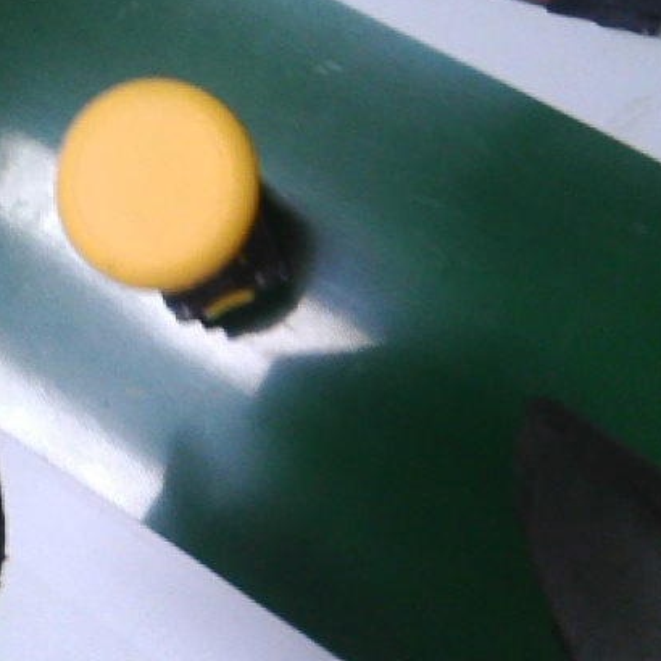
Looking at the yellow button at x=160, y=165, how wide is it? ~36 mm
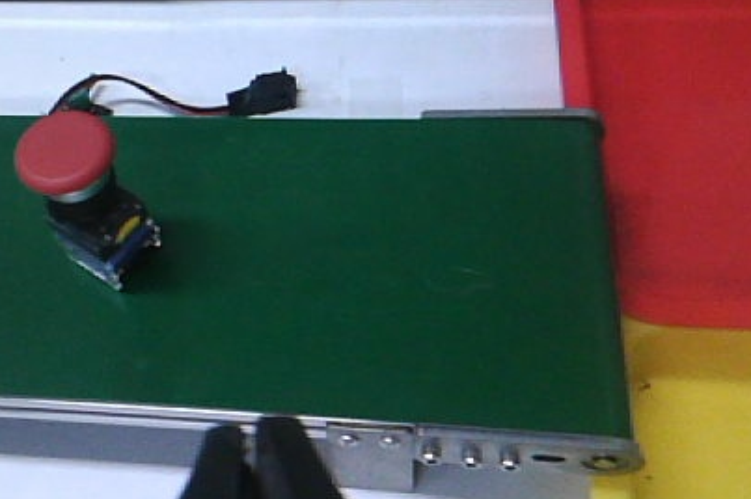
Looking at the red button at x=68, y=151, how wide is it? ~37 mm
